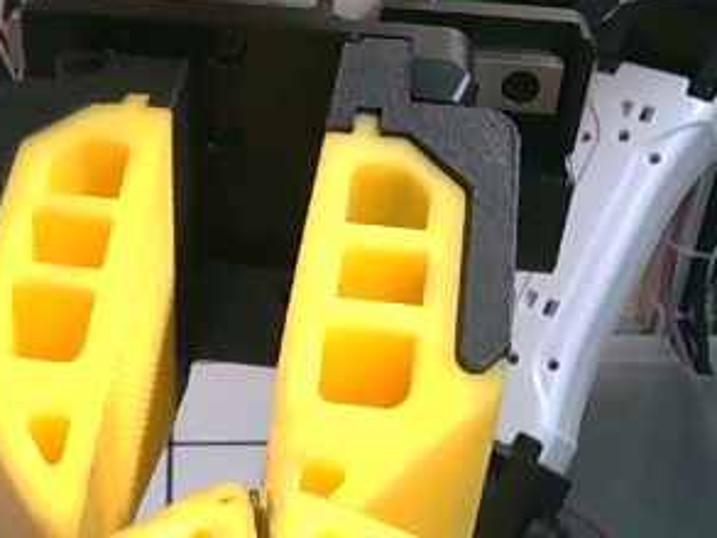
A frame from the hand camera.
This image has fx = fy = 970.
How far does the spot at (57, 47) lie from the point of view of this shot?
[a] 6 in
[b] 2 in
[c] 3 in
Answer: [a] 6 in
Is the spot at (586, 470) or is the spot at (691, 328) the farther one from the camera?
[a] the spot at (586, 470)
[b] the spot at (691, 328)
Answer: [b] the spot at (691, 328)
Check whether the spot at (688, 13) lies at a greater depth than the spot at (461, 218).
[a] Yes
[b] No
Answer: [a] Yes
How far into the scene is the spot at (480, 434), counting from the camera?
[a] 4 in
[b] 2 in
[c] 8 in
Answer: [a] 4 in
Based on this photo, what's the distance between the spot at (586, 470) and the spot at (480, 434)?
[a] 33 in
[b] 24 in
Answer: [b] 24 in
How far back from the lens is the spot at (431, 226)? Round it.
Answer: 5 in
